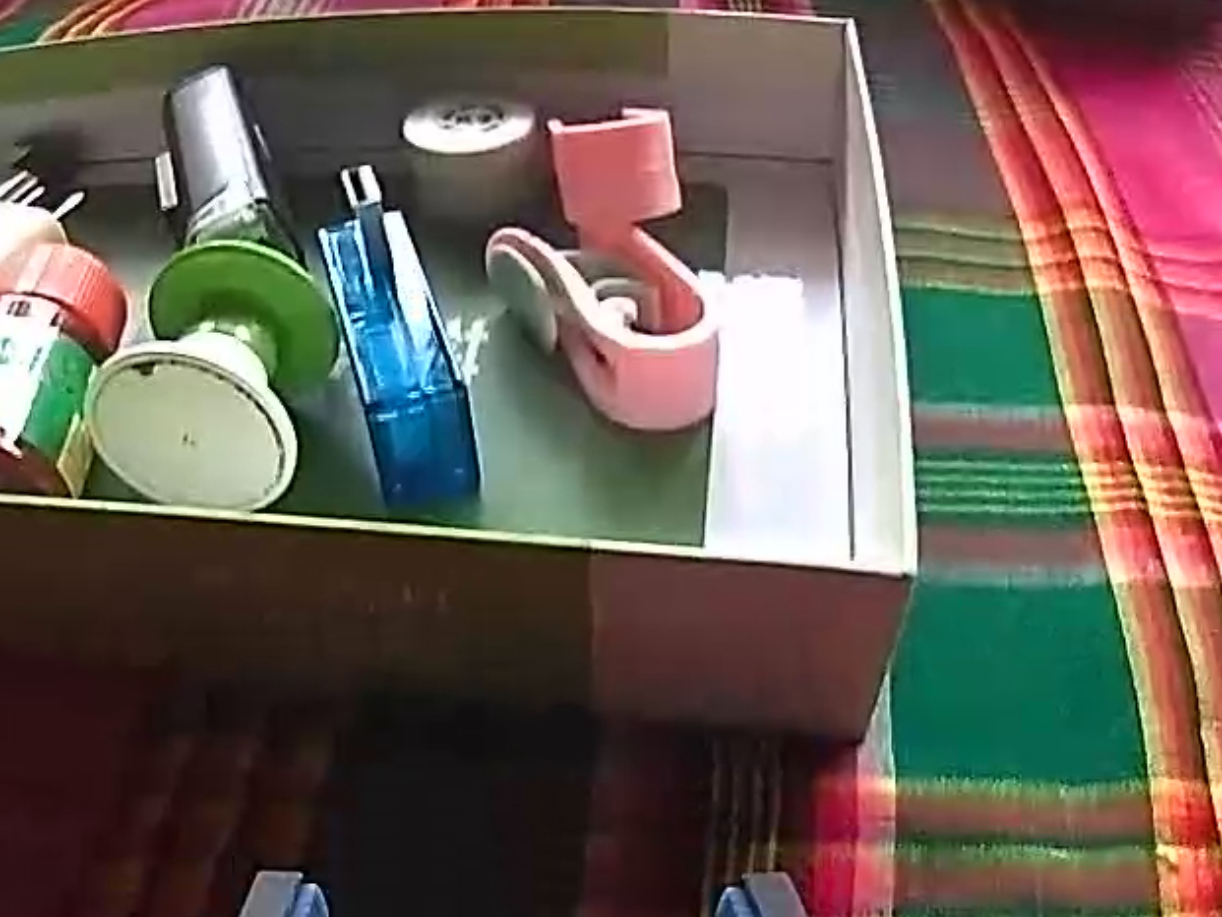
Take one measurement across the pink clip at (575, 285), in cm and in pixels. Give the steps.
True span ≈ 3.0 cm
Endpoints: (508, 302), (680, 261)
Span in pixels = √((680 − 508)² + (302 − 261)²) = 177 px
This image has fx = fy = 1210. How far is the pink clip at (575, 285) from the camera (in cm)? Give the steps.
Distance from the camera = focal length × true span ÷ span in pixels = 1210 × 3.0 ÷ 177 = 20.5 cm
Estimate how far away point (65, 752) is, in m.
0.17
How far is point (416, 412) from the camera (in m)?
0.17
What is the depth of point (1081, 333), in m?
0.21
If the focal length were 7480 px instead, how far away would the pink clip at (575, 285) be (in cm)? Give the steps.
Distance from the camera = focal length × true span ÷ span in pixels = 7480 × 3.0 ÷ 177 = 126.8 cm
